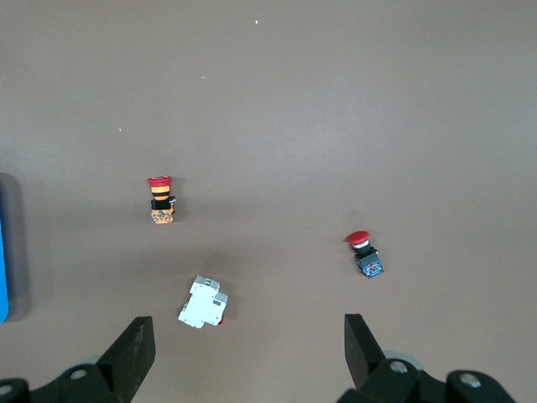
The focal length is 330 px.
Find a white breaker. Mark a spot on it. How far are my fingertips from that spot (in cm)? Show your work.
Where the fingertips would meet: at (249, 321), depth ≈ 16.4 cm
White breaker: at (205, 306), depth ≈ 55.4 cm
Forward = object depth - fingertip depth = 55.4 - 16.4 = 39.0 cm
Right of the fingertips ≈ -9.9 cm
Down from the fingertips ≈ 11.7 cm
Total distance = sqrt(forward^2 + right^2 + down^2) = sqrt(39.0^2 + (-9.9)^2 + 11.7^2) = 41.9 cm
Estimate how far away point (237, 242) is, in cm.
58.0
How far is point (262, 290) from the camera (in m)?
0.59
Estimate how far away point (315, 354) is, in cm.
61.1
